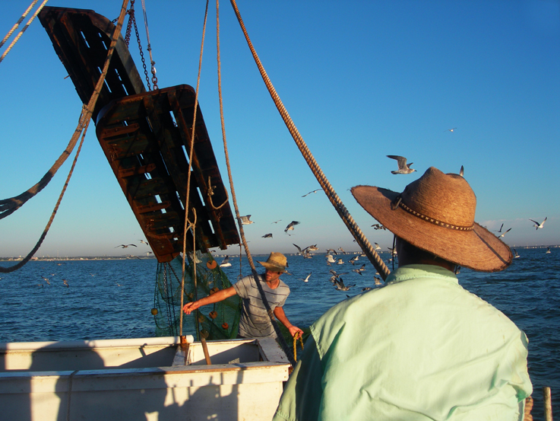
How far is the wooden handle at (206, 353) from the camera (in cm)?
353.1
